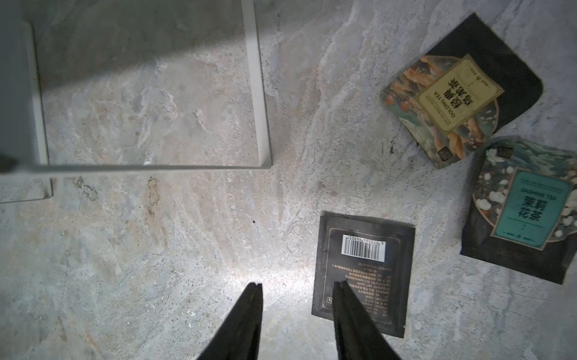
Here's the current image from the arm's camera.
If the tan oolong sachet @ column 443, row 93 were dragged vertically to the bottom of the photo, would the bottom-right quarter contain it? yes
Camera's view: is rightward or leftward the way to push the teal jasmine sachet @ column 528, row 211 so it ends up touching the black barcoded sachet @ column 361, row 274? leftward
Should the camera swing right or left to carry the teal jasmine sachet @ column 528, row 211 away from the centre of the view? left
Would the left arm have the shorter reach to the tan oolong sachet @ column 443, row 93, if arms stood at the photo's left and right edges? no
